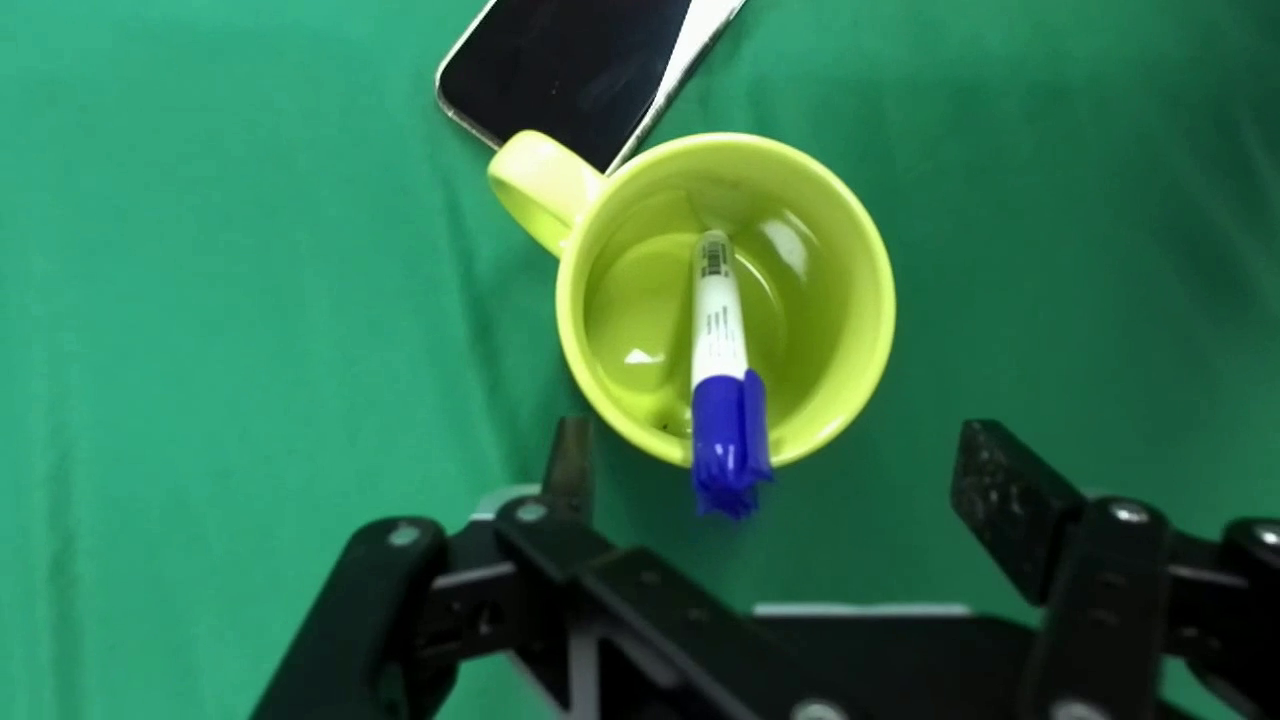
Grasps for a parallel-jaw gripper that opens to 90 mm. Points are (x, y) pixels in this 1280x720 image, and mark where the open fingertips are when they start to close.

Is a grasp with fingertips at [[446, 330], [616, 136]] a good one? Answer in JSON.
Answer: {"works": false, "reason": "slips"}

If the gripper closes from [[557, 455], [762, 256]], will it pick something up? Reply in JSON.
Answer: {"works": true}

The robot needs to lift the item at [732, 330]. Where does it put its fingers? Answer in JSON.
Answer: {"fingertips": [[553, 427], [630, 137]]}

